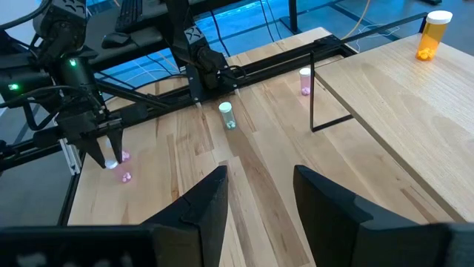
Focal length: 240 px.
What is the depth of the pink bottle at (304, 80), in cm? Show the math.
Actual size ≈ 6.4 cm
Opposite edges: (304, 67), (306, 95)
Apparent size = sqrt((306 - 304)^2 + (95 - 67)^2) = 28 px
Distance = focal length * actual size / apparent size = 240 * 6.4 / 28 = 54.9 cm
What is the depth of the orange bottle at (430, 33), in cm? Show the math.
Actual size ≈ 2.4 cm
Opposite edges: (424, 31), (440, 38)
Apparent size = sqrt((440 - 424)^2 + (38 - 31)^2) = 17 px
Distance = focal length * actual size / apparent size = 240 * 2.4 / 17 = 33.9 cm
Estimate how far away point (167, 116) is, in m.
0.624
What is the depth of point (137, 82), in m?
0.780
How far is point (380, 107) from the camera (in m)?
0.303
